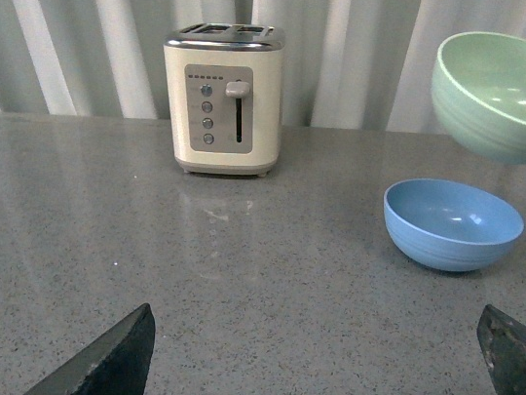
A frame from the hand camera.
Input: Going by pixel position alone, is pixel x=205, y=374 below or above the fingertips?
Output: Below
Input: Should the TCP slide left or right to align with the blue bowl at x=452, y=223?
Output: Right
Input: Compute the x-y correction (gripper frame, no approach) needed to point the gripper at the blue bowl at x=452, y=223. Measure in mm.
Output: 192 millimetres to the right / 138 millimetres down
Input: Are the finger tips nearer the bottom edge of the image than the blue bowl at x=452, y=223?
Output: Yes
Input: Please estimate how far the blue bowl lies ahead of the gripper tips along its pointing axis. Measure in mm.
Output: 310 millimetres
